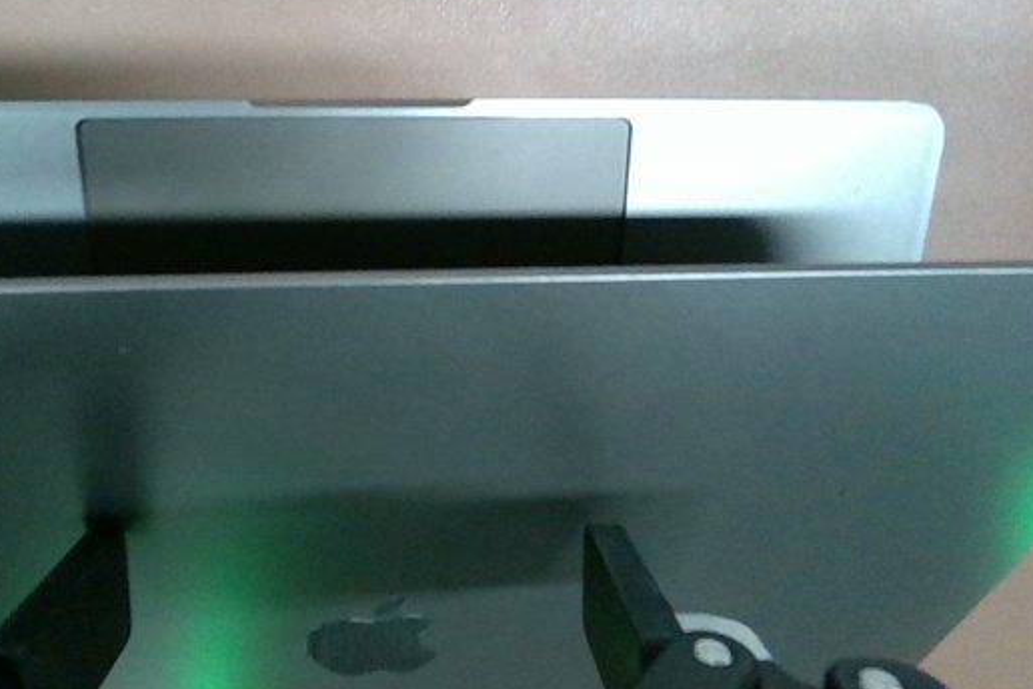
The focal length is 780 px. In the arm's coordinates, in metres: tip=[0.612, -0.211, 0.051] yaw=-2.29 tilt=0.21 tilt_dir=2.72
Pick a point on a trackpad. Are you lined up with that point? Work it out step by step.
Trackpad: at (355, 163)
Going straight down, the gripper lands at: (359, 544)
Gap right in the image ≈ 0.002 m
Gap up in the image ≈ 0.072 m
Image right, in the arm's axes = (cos(yaw), sin(yaw)) = (cos(-2.29), sin(-2.29)) = (-0.659, -0.752)
Image up, in the arm's axes = (-sin(yaw), cos(yaw)) = (0.752, -0.659)
Move = gap right · image right + gap up · image up = 0.002 · (-0.659, -0.752) + 0.072 · (0.752, -0.659) = (0.053, -0.049) m
Target = tip + move = (0.612, -0.211) + (0.053, -0.049) = (0.665, -0.260) m
Length of the move = √(0.053² + (-0.049)²) = 0.072 m
Lined up (within 0.02 m)? 0.072 ≥ 0.02, so no
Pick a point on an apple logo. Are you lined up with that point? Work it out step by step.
Apple logo: at (375, 641)
Going straight down, the gripper lands at: (359, 544)
Gap right in the image ≈ 0.003 m
Gap up in the image ≈ -0.024 m
Image right, in the arm's axes = (cos(yaw), sin(yaw)) = (cos(-2.29), sin(-2.29)) = (-0.659, -0.752)
Image up, in the arm's axes = (-sin(yaw), cos(yaw)) = (0.752, -0.659)
Move = gap right · image right + gap up · image up = 0.003 · (-0.659, -0.752) + (-0.024) · (0.752, -0.659) = (-0.020, 0.014) m
Target = tip + move = (0.612, -0.211) + (-0.020, 0.014) = (0.592, -0.197) m
Length of the move = √((-0.020)² + 0.014²) = 0.024 m
Lined up (within 0.02 m)? 0.024 ≥ 0.02, so no
